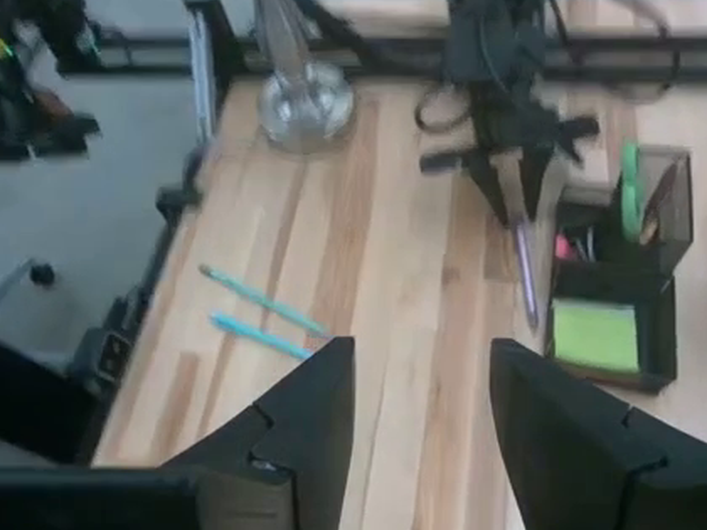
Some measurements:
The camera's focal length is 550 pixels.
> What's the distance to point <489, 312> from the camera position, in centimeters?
About 56 centimeters from the camera.
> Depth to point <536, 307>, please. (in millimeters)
It's 550 millimeters away.
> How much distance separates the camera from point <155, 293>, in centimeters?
Around 63 centimeters.
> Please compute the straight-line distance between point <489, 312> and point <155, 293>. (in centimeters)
approx 37 centimeters
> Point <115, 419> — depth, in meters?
Maybe 0.56 meters.
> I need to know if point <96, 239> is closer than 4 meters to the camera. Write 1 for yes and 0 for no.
1
